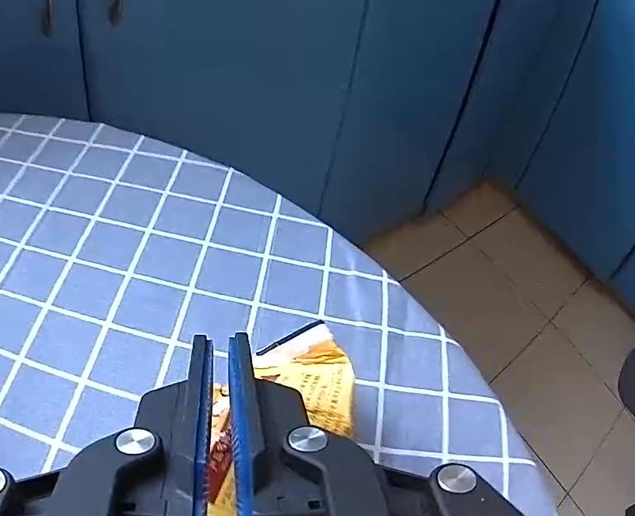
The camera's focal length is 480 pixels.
The yellow wrapper at pixel 316,383 sits six inches from the camera.
The checked tabletop at pixel 32,242 lies at roughly seven inches from the camera.
From the viewpoint of this photo, point 258,255 is eight inches away.
The actual distance between point 258,255 and point 253,443 is close to five inches.
Of point 25,280 and point 405,210, the camera is closer to point 25,280.
When point 253,443 and point 518,490 are compared by camera distance, the farther is point 518,490.
Point 104,358 and point 387,117 differ in depth, and the closer of them is point 104,358.
Measured point to point, the yellow wrapper at pixel 316,383 and the checked tabletop at pixel 32,242 are six inches apart.
